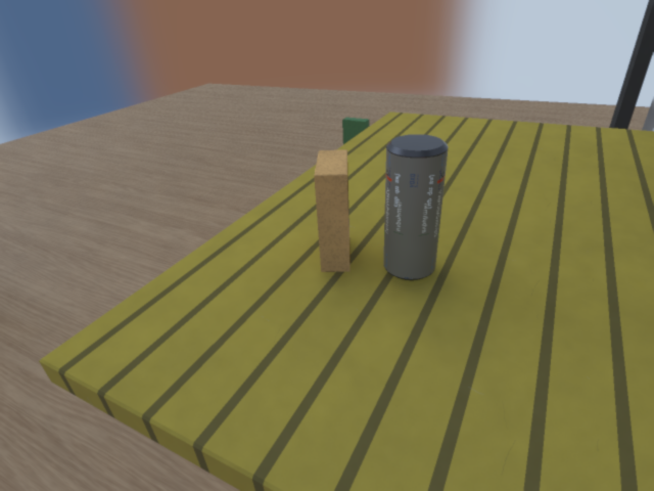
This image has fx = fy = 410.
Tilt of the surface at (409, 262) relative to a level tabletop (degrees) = 90
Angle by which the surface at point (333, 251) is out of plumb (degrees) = 0
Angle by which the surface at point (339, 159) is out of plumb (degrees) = 90
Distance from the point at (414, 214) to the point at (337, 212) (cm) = 7
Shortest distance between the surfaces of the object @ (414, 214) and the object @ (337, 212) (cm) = 4
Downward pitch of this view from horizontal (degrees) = 32
